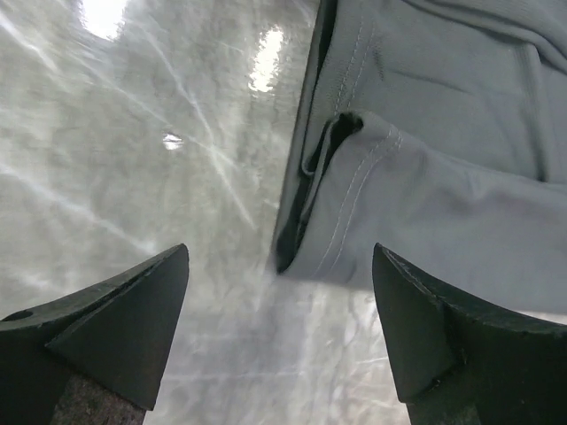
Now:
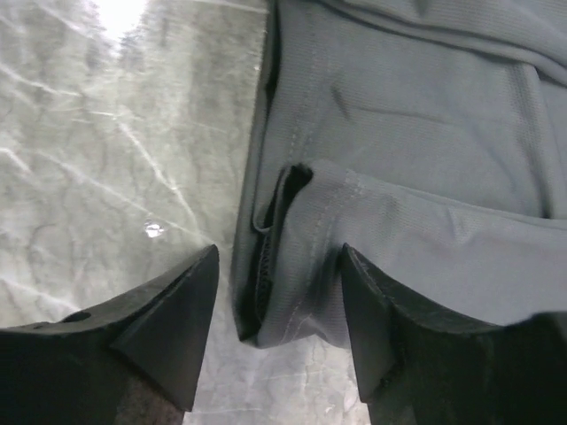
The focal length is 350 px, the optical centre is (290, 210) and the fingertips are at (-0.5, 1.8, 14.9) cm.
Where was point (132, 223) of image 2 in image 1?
[152, 133]
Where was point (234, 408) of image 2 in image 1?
[239, 336]
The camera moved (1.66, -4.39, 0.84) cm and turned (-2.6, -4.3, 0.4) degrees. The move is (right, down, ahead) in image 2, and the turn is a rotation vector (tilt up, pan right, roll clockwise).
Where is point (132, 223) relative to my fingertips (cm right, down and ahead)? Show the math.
Match in image 1: (152, 133)
Lens distortion: small
Without the rotation = (152, 133) rotated by (2.6, 4.3, -0.4) degrees = (180, 119)
Disparity in y = 119 - 223 = -104 px
Pixels from centre = 119 - 210 = -91 px
Depth = (focal length · move down - pixels from centre · move ahead) / disparity = (350 · (-4.39) - (-91) · 0.84) / (-104) = (-1536.5 - (-76.44)) / (-104) = -1460.06 / (-104) = 14.0 cm
Right of the camera = (x - centre x) · depth / focal length = (132 - 290) · 14.0 / 350 = -6.3 cm
Down from the camera = (y - centre y) · depth / focal length = (223 - 210) · 14.0 / 350 = 0.5 cm
From the fingertips = (right, down, depth) - fingertips = (-6.3, 0.5, 14.0) - (-0.5, 1.8, 14.9) = (-5.8, -1.3, -0.9) cm
Between the fingers? no
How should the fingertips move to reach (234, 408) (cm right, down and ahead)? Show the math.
Match in image 1: (239, 336)
Lens distortion: small
Without the rotation = (239, 336) rotated by (2.6, 4.3, -0.4) degrees = (267, 318)
Disparity in y = 318 - 408 = -90 px
Pixels from centre = 318 - 210 = 108 px
Depth = (focal length · move down - pixels from centre · move ahead) / disparity = (350 · (-4.39) - 108 · 0.84) / (-90) = (-1536.5 - 90.72) / (-90) = -1627.22 / (-90) = 18.1 cm
Right of the camera ≈ -2.9 cm
Down from the camera ≈ 10.4 cm
From the fingertips = (right, down, depth) - fingertips = (-2.9, 10.4, 18.1) - (-0.5, 1.8, 14.9) = (-2.4, 8.6, 3.2) cm
Between the fingers? no
